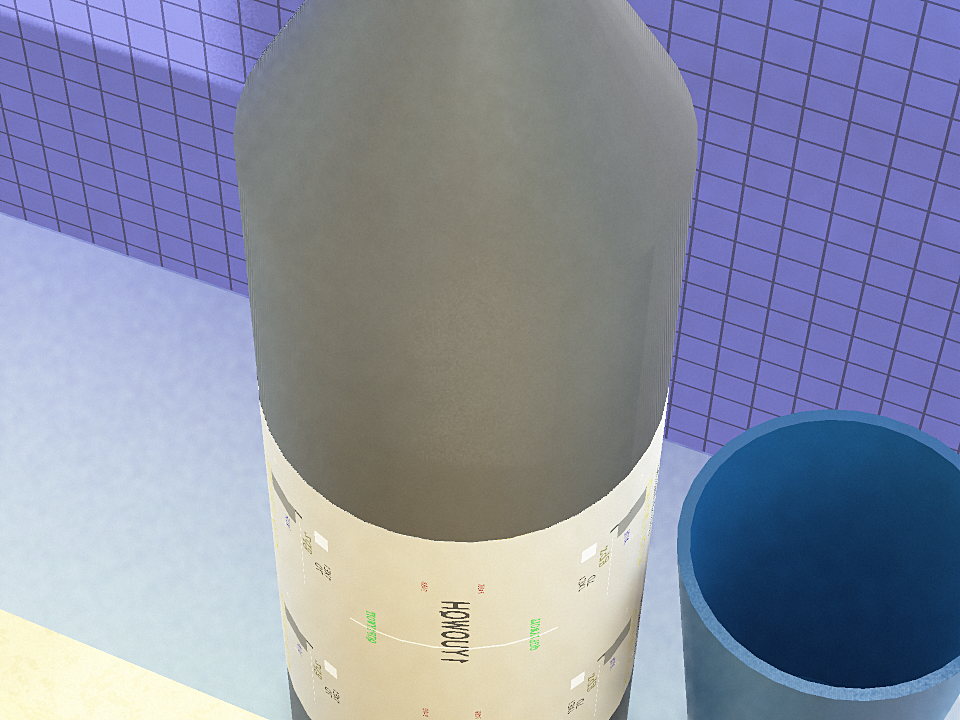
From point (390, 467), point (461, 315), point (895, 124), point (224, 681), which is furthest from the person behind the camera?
point (895, 124)

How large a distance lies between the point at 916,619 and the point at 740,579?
44 mm

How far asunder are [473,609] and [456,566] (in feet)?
0.059

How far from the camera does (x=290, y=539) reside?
22.37 inches

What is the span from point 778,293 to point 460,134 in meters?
0.444

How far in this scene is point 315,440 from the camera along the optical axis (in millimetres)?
519

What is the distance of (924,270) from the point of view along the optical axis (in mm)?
842

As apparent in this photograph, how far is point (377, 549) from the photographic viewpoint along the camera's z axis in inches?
21.20

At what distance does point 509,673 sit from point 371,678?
3.2 centimetres

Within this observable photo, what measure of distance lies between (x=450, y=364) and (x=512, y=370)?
0.47 inches

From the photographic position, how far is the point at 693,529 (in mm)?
595

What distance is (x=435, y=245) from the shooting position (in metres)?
0.460

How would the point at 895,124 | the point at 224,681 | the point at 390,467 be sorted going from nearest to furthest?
the point at 390,467 < the point at 224,681 < the point at 895,124

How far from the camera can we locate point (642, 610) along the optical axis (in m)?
0.702

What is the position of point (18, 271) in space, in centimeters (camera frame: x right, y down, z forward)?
(-13.6, -2.6, 76.5)

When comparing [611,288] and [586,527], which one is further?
[586,527]

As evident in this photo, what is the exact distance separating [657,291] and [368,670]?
137 millimetres

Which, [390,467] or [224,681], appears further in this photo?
[224,681]

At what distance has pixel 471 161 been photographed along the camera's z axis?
45.2 centimetres

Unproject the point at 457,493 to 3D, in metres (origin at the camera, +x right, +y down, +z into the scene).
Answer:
(-0.004, 0.026, 0.514)

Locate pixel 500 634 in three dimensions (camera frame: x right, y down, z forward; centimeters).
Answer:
(0.4, 5.9, 56.2)

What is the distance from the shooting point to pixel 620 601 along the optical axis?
586 millimetres
